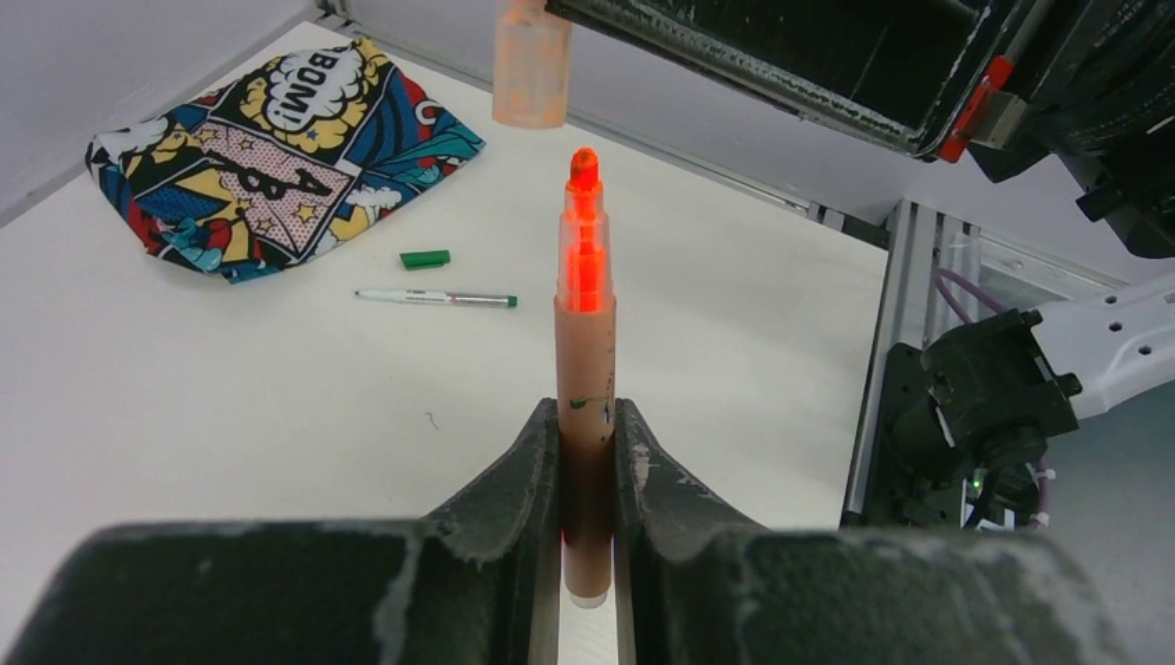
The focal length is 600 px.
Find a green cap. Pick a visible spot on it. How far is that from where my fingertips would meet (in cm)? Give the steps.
Where the fingertips would meet: at (589, 409), depth ~ 14.9 cm
Green cap: at (426, 258), depth ~ 51.3 cm
Ahead = object depth - fingertip depth = 51.3 - 14.9 = 36.4 cm
Right of the fingertips ~ -14.5 cm
Down from the fingertips ~ -8.3 cm
Total distance = sqrt(ahead**2 + right**2 + down**2) = sqrt(36.4**2 + (-14.5)**2 + (-8.3)**2) = 40.1 cm
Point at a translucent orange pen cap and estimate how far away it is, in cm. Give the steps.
Position in the image: (532, 63)
Opposite edges: (495, 63), (570, 66)
Size in pixels = sqrt((570 - 495)**2 + (66 - 63)**2) = 75 px
Physical size ~ 1.2 cm
Depth = focal length * physical size / size in pixels = 600 * 1.2 / 75 = 9.6 cm
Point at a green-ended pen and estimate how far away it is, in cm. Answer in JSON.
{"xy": [437, 297], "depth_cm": 49.5}
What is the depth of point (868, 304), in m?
0.57
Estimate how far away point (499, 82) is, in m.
0.10
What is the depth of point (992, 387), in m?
0.37
